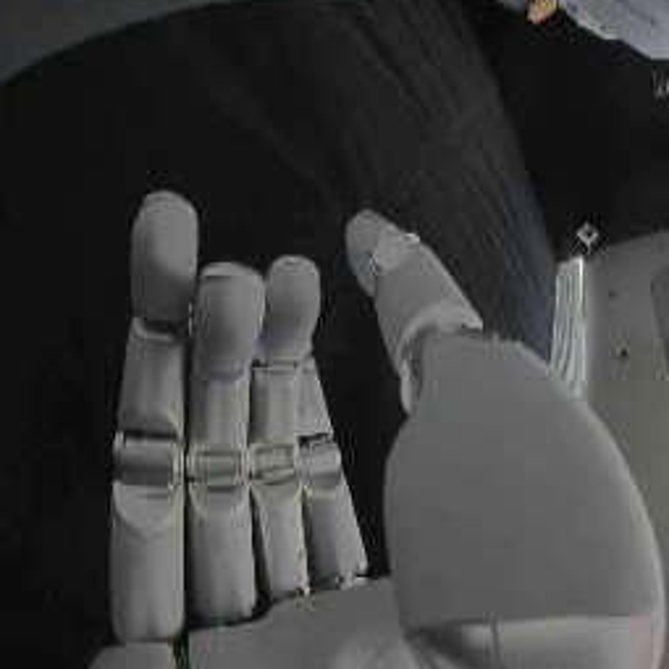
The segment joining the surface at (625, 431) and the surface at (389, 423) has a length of 4.9 feet.
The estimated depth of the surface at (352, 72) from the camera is 3.5 feet.
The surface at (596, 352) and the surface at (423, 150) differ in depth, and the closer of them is the surface at (423, 150).
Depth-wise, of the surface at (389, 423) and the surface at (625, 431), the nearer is the surface at (389, 423).
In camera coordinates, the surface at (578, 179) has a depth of 8.0 feet.
